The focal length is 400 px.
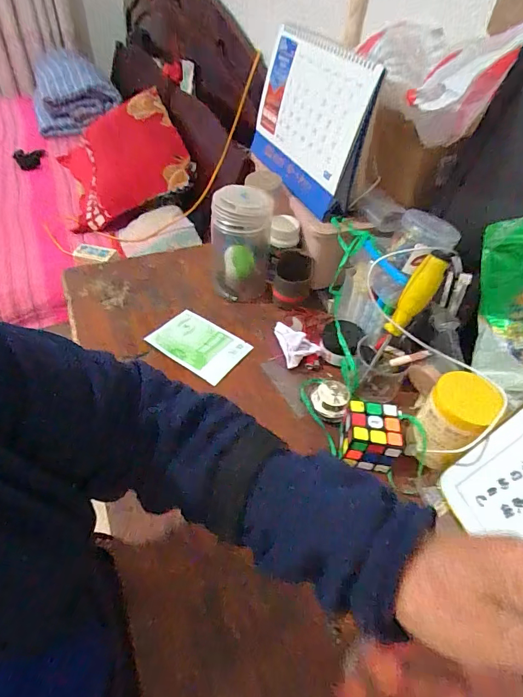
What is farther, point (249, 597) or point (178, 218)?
point (178, 218)

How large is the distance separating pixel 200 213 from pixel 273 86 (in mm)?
696

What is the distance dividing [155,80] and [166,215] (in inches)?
37.79

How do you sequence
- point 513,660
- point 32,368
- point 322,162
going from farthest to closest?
1. point 322,162
2. point 32,368
3. point 513,660

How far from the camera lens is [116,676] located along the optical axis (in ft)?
1.031

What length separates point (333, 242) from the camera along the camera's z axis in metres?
0.573

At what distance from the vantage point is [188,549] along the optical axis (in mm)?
390

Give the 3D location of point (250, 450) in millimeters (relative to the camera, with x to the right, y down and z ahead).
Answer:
(-7, 64, 255)

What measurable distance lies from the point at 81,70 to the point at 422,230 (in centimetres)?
217.2

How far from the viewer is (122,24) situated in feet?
6.647

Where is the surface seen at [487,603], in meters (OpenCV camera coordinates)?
(0.097, 0.110, 0.176)

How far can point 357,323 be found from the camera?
22.77 inches

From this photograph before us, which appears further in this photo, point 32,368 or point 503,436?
point 503,436

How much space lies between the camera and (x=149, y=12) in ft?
5.970

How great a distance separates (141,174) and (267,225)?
138.4 centimetres

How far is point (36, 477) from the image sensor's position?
0.797ft

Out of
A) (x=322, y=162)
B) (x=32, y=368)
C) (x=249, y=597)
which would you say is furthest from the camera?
(x=322, y=162)

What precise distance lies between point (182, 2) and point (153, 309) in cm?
156.6

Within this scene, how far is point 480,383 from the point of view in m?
0.438

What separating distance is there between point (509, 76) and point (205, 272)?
18.86 inches

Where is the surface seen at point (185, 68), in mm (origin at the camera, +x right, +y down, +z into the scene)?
(-302, -1120, 1601)

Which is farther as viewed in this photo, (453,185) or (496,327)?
(453,185)

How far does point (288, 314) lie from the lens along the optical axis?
25.14 inches
